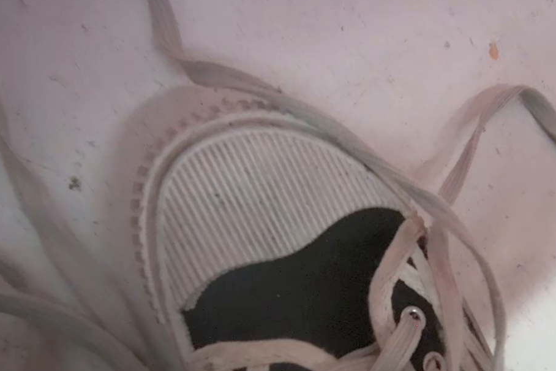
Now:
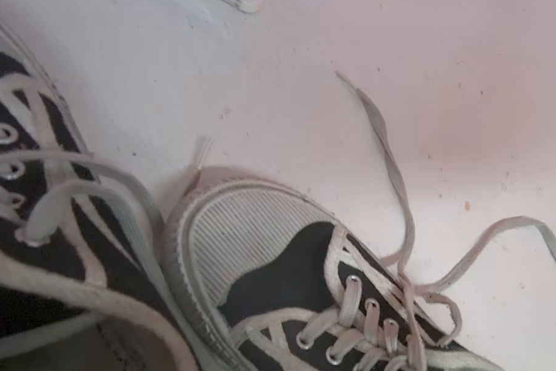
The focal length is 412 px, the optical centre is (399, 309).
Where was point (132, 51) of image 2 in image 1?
out of view
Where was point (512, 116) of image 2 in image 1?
out of view
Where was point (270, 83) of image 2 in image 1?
out of view
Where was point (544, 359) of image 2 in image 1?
out of view
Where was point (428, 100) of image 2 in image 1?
out of view
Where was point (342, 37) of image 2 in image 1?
out of view
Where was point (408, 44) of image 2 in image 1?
out of view
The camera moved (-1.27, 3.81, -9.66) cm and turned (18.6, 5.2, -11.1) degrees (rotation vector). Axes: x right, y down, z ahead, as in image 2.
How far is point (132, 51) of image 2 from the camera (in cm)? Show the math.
Same point in image 1: out of view, so can't triangulate
Estimated depth ≈ 22.6 cm
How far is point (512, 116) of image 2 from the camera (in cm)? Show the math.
Same point in image 1: out of view, so can't triangulate
Estimated depth ≈ 38.9 cm
